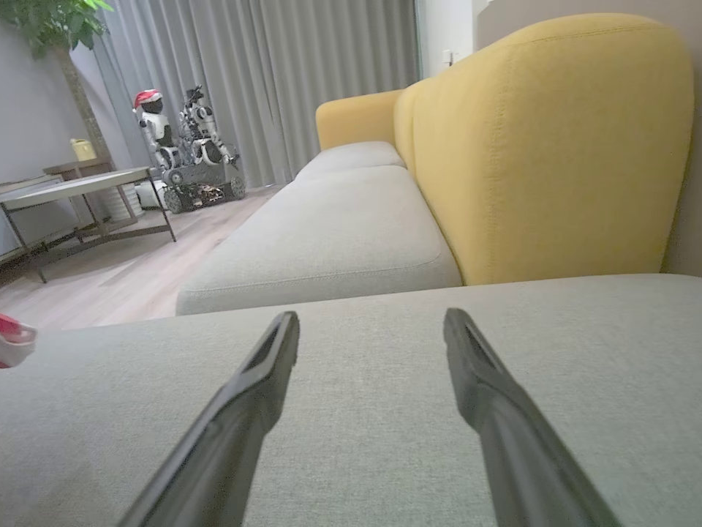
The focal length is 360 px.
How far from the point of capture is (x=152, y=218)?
10.558ft

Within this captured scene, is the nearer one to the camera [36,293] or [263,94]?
[36,293]

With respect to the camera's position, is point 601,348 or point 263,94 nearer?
point 601,348

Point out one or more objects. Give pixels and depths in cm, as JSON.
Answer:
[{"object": "low table", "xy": [80, 190], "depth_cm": 195.9}, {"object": "yellow sofa backrest", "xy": [555, 147], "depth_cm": 49.5}]

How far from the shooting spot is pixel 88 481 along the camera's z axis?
0.26 m

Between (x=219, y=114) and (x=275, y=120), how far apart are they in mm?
543

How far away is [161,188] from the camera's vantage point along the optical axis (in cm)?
342.7

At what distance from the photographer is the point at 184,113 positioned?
3.33 metres

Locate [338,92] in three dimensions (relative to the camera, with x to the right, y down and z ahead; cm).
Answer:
(-11.8, -161.0, 354.8)

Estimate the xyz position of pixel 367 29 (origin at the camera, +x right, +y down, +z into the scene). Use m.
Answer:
(0.149, -2.075, 3.344)

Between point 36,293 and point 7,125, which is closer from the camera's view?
point 36,293

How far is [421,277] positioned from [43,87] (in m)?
3.67

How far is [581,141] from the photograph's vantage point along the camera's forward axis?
0.49m

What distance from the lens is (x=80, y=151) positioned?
2.83 m

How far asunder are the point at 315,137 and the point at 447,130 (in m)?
3.16

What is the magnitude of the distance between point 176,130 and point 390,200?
11.090ft

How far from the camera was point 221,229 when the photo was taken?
98.69 inches

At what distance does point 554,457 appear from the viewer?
0.06m
